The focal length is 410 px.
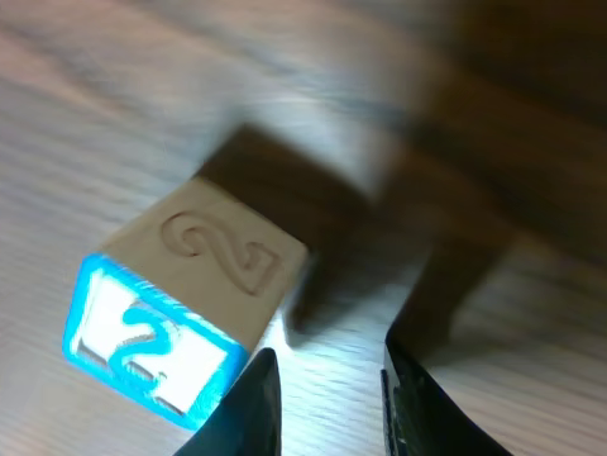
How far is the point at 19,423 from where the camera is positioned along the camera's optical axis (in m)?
0.168

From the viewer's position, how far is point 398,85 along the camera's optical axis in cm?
6.6

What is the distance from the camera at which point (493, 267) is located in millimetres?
76

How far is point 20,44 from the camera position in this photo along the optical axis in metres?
0.083

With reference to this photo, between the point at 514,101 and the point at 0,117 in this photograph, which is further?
the point at 0,117

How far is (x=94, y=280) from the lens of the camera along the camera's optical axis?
7.1cm

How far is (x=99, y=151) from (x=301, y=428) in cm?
9.0

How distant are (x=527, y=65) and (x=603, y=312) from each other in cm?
4.9

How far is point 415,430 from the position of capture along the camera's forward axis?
0.063 meters

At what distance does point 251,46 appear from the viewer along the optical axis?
70 millimetres

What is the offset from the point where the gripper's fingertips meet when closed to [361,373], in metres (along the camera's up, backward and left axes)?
(-0.001, -0.005, -0.010)

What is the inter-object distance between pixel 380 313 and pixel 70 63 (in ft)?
0.266

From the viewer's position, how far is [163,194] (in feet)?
0.298

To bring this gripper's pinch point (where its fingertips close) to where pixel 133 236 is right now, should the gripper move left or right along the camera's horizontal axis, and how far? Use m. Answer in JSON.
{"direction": "left", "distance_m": 0.034}

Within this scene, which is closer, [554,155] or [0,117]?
[554,155]

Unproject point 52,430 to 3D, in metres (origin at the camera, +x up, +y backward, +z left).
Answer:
(-0.078, -0.162, 0.097)

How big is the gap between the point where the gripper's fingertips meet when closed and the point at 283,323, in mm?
15

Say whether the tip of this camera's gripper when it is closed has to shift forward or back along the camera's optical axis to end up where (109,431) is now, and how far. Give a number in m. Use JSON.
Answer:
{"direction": "forward", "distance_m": 0.055}

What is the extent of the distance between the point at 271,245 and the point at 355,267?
18 millimetres

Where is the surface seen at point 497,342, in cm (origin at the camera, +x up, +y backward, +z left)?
(-2.4, -8.4, -4.1)

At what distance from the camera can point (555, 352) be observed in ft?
0.267

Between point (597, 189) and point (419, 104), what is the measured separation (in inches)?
1.27

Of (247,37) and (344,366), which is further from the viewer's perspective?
(344,366)

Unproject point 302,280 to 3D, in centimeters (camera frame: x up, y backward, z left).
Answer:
(-1.2, -9.1, 0.0)
